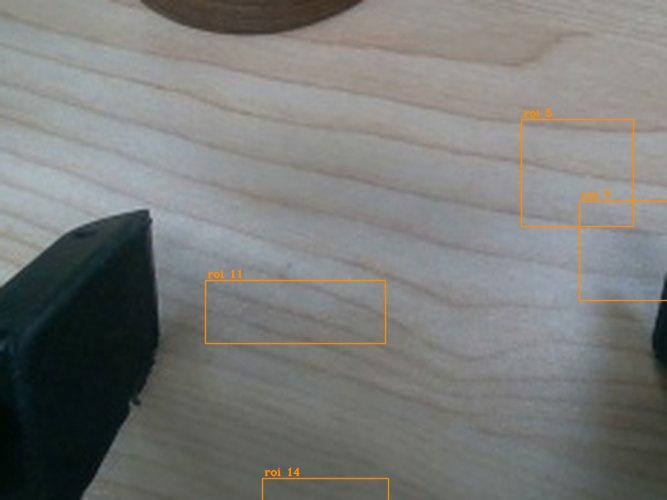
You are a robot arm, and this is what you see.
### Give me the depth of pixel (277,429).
about 9.7 centimeters

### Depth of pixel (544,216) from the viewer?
about 11.1 centimeters

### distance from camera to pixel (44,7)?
about 13.7 centimeters

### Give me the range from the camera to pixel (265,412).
about 9.9 centimeters

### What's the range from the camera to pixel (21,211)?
about 11.5 centimeters

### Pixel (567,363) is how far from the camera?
about 10.0 centimeters

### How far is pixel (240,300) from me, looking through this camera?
about 10.7 centimeters

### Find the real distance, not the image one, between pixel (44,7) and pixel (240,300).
about 8.5 centimeters

